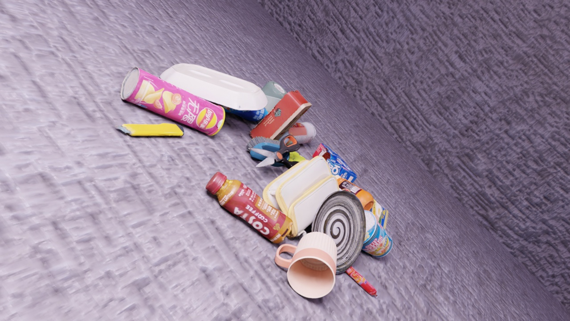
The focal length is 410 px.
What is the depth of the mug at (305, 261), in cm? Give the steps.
Opposite edges: (310, 232), (310, 298)
Actual span ≈ 12.3 cm
Apparent span = 298 − 232 = 66 px
Depth = focal length × actual span / apparent span = 410 × 12.3 / 66 = 76.4 cm
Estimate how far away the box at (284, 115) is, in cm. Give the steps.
Opposite edges: (298, 90), (252, 137)
Actual span ≈ 17.5 cm
Apparent span = √((298 − 252)² + (137 − 90)²) = 66 px
Depth = focal length × actual span / apparent span = 410 × 17.5 / 66 = 108.7 cm
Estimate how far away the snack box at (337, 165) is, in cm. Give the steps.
Opposite edges: (316, 148), (355, 179)
Actual span ≈ 15.2 cm
Apparent span = √((355 − 316)² + (179 − 148)²) = 50 px
Depth = focal length × actual span / apparent span = 410 × 15.2 / 50 = 124.6 cm
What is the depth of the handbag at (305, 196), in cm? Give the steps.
Opposite edges: (267, 203), (324, 158)
Actual span ≈ 15.3 cm
Apparent span = √((324 − 267)² + (203 − 158)²) = 73 px
Depth = focal length × actual span / apparent span = 410 × 15.3 / 73 = 85.9 cm
